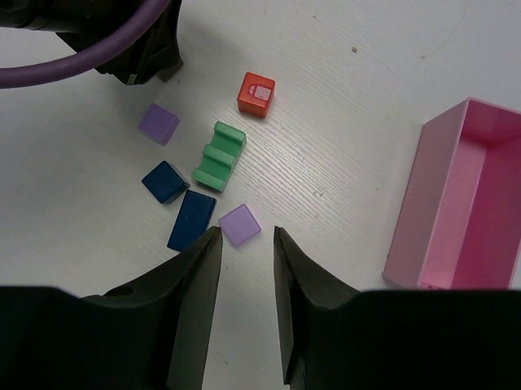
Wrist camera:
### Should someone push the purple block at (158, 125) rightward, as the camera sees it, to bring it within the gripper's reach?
Yes.

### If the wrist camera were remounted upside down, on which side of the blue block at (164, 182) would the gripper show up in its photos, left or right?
Left.

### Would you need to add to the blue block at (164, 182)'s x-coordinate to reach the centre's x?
Yes.

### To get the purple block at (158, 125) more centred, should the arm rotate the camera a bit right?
No.

